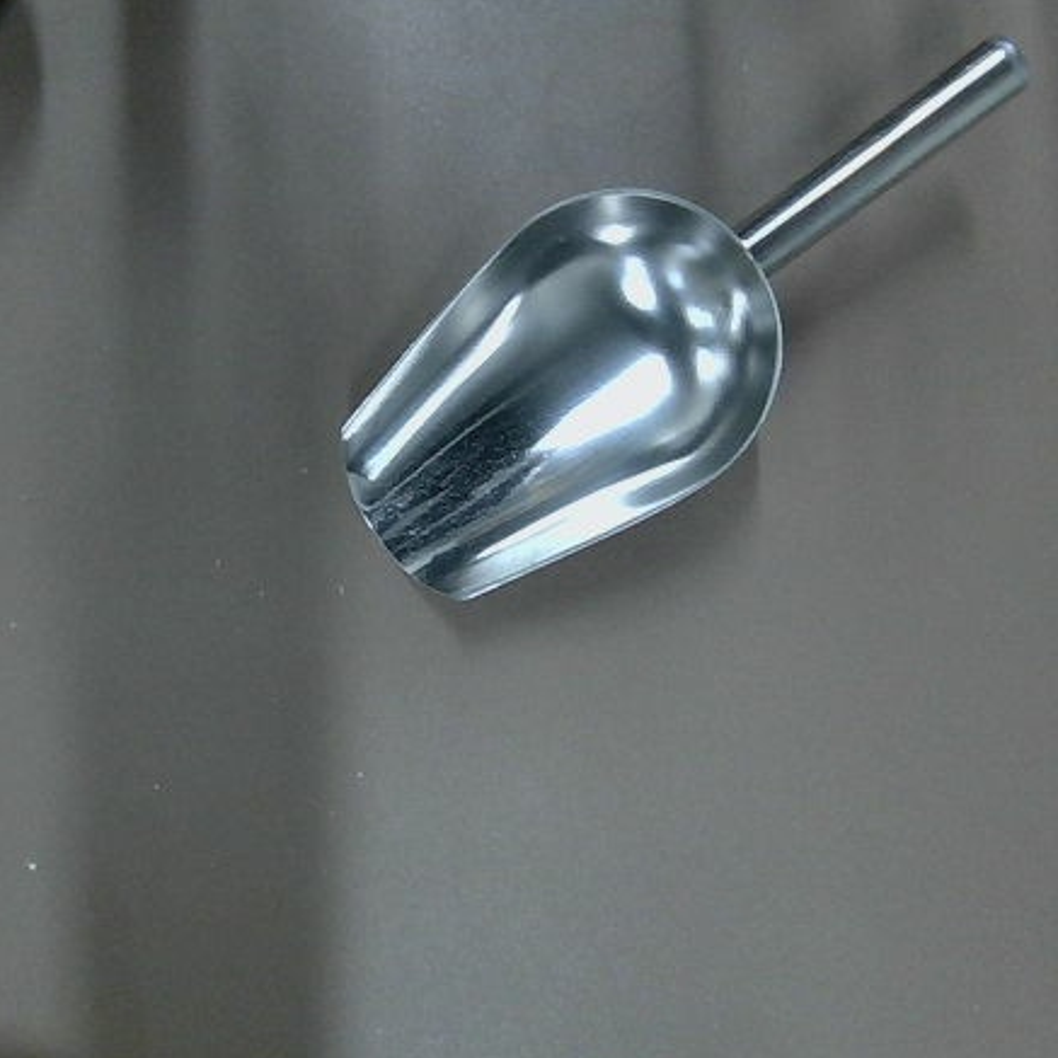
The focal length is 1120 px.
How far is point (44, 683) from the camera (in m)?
0.387
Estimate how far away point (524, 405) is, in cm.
36.2
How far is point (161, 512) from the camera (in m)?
0.388
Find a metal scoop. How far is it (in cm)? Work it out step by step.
Position in the image: (596, 376)
Opposite edges: (596, 194), (778, 376)
Span in the image = √((778 - 596)² + (376 - 194)²) = 257 px
Real span ≈ 7.9 cm
Depth = focal length · real span / span in the image = 1120 · 7.9 / 257 = 34.4 cm
